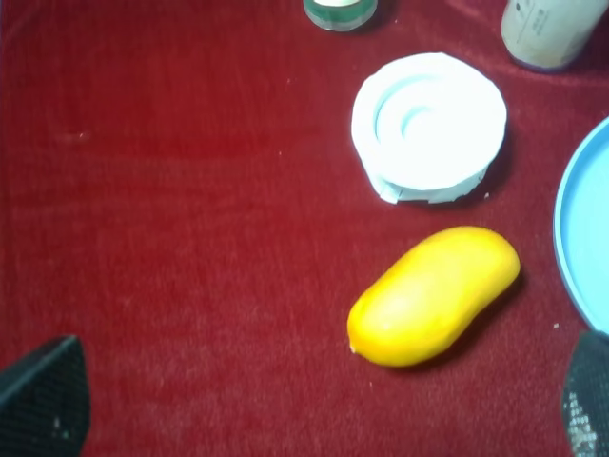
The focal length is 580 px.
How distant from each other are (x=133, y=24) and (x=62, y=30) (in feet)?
0.20

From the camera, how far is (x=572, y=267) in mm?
389

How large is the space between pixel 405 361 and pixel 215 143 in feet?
0.71

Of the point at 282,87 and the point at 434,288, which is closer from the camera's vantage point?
the point at 434,288

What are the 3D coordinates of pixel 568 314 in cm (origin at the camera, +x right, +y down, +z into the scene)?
(17.4, 5.5, 39.1)

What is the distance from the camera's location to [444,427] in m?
0.38

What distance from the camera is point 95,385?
0.40m

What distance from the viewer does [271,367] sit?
1.290 feet

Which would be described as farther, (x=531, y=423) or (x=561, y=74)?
(x=561, y=74)

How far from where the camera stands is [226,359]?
397 millimetres

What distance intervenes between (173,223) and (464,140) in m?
0.22

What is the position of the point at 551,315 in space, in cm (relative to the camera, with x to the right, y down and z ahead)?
(16.2, 5.6, 39.1)

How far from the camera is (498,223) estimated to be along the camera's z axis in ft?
1.35

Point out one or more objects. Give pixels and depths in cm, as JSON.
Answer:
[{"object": "yellow mango", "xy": [434, 296], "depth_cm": 34.5}, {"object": "light-blue plate", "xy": [586, 228], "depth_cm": 39.9}]

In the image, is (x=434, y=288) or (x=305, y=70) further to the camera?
(x=305, y=70)

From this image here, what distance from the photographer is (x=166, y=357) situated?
0.40 m

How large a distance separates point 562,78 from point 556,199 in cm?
9.7

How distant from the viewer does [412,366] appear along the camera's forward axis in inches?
15.25
